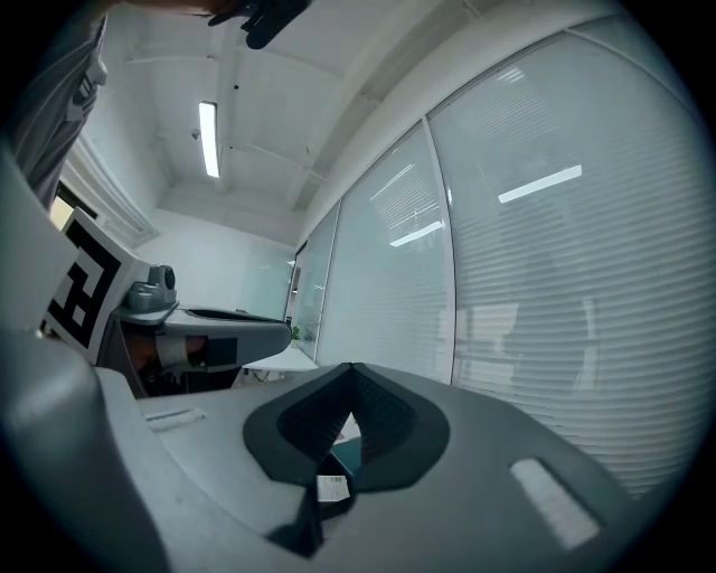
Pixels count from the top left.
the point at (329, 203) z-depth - 192cm
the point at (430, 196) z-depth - 65cm
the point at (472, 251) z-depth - 47cm
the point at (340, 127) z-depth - 172cm
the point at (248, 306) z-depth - 267cm
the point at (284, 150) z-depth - 204cm
